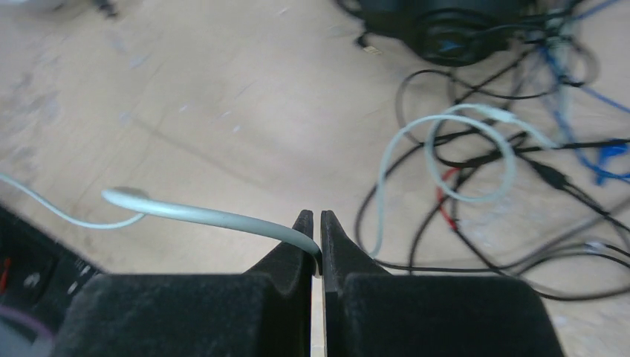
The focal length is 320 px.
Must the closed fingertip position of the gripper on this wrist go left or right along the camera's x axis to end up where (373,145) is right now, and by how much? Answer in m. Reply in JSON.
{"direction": "right", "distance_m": 0.056}

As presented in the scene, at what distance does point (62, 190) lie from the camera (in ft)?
1.345

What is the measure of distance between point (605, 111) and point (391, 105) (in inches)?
7.56

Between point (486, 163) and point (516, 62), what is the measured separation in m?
0.100

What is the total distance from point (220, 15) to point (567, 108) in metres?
0.372

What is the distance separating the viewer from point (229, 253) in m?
0.366

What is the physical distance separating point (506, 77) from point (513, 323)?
0.339 meters

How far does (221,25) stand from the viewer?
0.364m

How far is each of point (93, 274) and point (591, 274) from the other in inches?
21.51

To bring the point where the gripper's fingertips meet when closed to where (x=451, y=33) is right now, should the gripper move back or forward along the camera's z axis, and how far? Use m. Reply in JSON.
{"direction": "forward", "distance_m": 0.101}

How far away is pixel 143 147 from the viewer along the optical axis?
1.266 feet

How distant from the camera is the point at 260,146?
14.06 inches

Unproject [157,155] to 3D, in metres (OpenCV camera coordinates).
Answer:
(-0.194, -0.034, 0.382)

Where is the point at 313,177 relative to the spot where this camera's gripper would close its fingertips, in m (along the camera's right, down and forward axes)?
(-0.006, -0.022, 0.196)

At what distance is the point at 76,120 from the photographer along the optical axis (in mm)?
404

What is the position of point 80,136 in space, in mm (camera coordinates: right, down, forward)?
(-304, -60, 403)

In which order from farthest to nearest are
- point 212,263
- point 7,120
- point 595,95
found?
point 7,120
point 212,263
point 595,95

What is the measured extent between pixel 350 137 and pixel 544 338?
1.030 feet

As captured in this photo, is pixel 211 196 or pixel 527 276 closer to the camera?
pixel 527 276

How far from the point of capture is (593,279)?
0.295m

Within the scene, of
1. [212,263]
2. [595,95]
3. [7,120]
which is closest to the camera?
[595,95]

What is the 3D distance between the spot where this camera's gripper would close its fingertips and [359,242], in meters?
0.197

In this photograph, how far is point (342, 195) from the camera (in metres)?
0.340

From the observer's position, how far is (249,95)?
359 millimetres

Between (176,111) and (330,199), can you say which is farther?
(176,111)

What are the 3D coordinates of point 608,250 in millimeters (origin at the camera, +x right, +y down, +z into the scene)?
(263, 61, 292)
